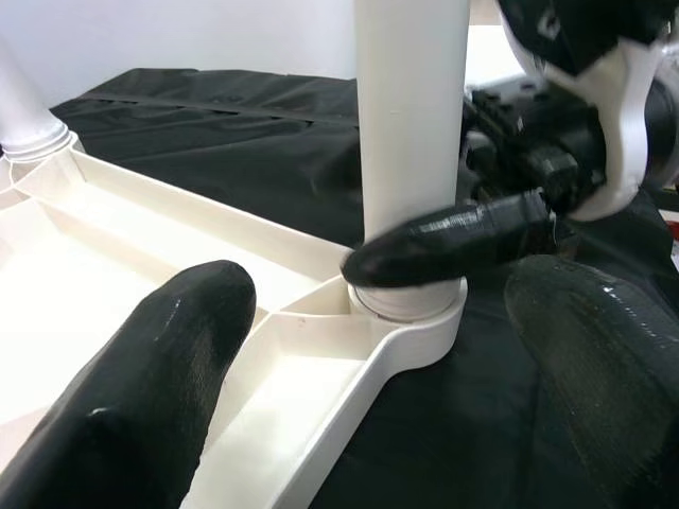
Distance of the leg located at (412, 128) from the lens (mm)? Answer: About 144 millimetres from the camera.
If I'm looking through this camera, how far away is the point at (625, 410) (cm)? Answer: Close to 6.4 centimetres.
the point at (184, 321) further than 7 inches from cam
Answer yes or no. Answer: No
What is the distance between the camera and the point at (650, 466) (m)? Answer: Approximately 0.060 metres.
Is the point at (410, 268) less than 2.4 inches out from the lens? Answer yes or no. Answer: No
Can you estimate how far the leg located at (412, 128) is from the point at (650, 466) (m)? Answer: roughly 0.112 metres
